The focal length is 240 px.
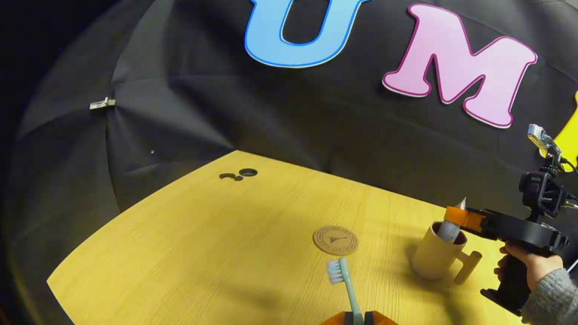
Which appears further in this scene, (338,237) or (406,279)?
(338,237)

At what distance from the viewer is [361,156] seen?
0.645m

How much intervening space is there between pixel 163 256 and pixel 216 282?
0.121 meters

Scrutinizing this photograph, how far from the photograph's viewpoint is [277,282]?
1.095 feet

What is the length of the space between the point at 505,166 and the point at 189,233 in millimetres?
804

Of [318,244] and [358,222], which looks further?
[358,222]

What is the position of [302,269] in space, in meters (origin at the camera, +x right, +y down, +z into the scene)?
(0.015, 0.202, 0.364)

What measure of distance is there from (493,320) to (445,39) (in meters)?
0.703

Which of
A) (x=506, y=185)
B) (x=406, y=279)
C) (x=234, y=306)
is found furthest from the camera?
(x=506, y=185)

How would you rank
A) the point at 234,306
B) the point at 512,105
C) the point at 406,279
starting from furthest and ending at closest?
the point at 512,105 → the point at 406,279 → the point at 234,306

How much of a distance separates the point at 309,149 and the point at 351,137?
0.435 ft

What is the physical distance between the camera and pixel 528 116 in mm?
382

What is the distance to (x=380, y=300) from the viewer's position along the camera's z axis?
0.298 metres

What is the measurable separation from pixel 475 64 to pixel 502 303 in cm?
57.8

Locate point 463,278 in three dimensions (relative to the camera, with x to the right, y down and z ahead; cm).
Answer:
(29.3, 22.1, 28.2)

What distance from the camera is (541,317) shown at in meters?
0.080

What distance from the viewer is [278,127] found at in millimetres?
709

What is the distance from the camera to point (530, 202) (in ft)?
0.567

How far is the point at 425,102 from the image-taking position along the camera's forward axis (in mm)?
504

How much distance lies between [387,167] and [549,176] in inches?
18.35

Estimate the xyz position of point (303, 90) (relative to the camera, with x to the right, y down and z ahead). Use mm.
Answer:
(27, -219, 616)

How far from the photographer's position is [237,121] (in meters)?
0.731

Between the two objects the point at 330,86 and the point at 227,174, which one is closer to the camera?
the point at 330,86
